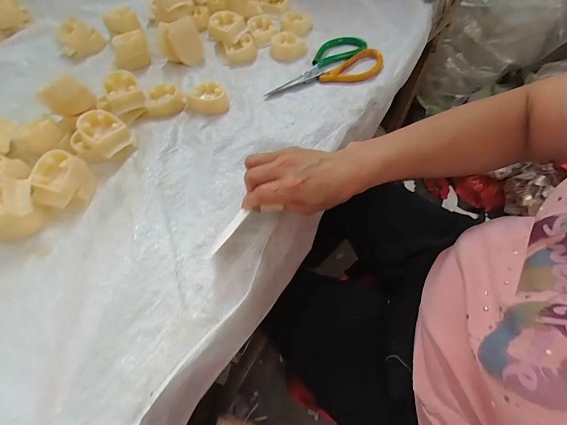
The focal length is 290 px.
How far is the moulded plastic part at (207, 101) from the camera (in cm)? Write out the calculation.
Edges: (186, 98), (229, 99)
True span: about 6.1 cm
Span in the image = sqrt((229 - 186)^2 + (99 - 98)^2) = 43 px
Distance = focal length * true span / span in the image = 290 * 6.1 / 43 = 41.1 cm
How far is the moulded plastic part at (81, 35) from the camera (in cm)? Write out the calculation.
Edges: (62, 21), (94, 54)
True span: about 7.7 cm
Span in the image = sqrt((94 - 62)^2 + (54 - 21)^2) = 46 px
Distance = focal length * true span / span in the image = 290 * 7.7 / 46 = 48.5 cm
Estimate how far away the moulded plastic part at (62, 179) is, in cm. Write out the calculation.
Edges: (30, 179), (95, 179)
True span: about 7.6 cm
Span in the image = 95 - 30 = 65 px
Distance = focal length * true span / span in the image = 290 * 7.6 / 65 = 33.9 cm
